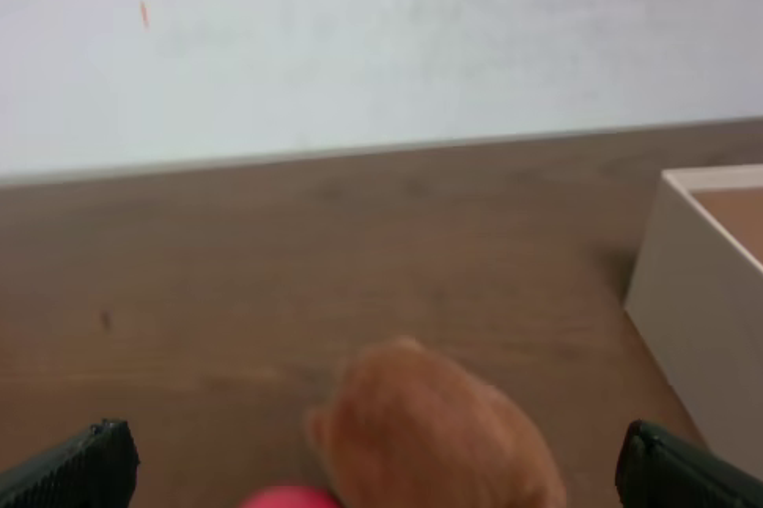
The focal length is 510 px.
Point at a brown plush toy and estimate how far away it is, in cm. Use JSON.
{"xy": [430, 445], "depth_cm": 18.3}
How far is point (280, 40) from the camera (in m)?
0.53
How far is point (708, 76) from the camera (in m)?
0.56
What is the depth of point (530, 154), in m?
0.56
